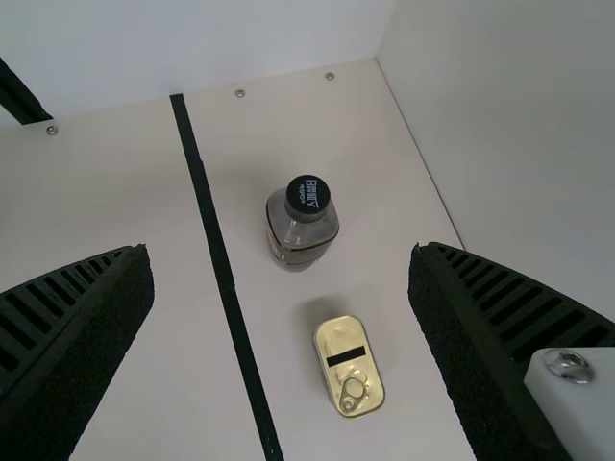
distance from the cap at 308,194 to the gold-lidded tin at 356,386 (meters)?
0.209 m.
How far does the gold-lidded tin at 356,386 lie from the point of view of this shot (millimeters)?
390 mm.
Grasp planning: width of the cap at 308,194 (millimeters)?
37 mm.
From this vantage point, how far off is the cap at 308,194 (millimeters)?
326 mm.
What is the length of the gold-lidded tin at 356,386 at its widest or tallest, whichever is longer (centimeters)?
9.9 cm.
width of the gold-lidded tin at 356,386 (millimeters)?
55 mm.
